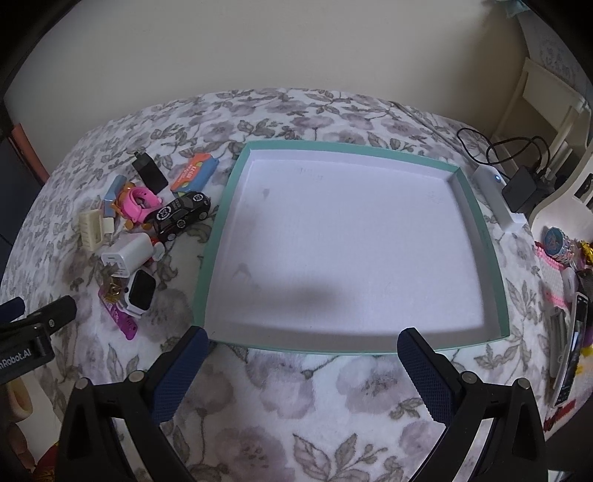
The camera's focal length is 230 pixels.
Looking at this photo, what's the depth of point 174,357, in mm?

75 mm

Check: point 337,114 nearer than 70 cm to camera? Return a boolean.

true

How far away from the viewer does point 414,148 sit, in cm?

29.1 cm

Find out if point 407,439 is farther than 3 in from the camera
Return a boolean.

true

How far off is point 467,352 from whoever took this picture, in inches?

6.6 in

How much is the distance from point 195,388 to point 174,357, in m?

0.119 m

